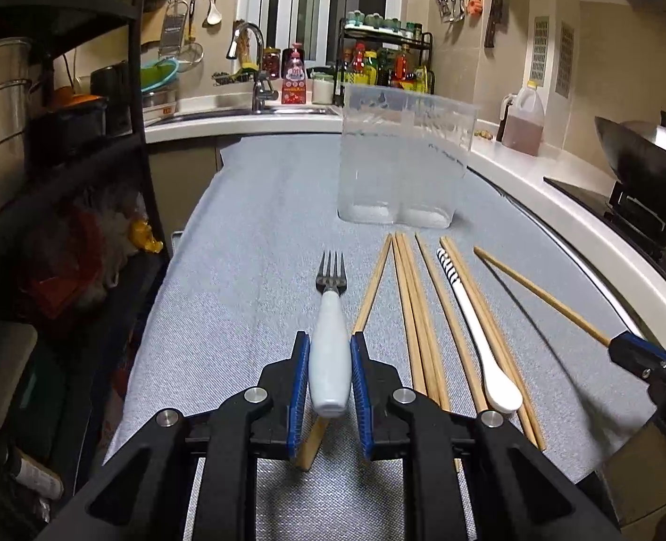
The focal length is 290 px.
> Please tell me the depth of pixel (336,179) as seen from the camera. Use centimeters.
I'd say 43.9 centimeters.
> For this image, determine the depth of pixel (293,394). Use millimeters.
82 millimeters from the camera.
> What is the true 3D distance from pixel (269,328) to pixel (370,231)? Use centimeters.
16.9 centimeters or so.
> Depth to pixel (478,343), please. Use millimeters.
I'd say 186 millimeters.
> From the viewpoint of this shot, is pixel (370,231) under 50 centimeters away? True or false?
true
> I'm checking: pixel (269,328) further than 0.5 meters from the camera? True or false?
false
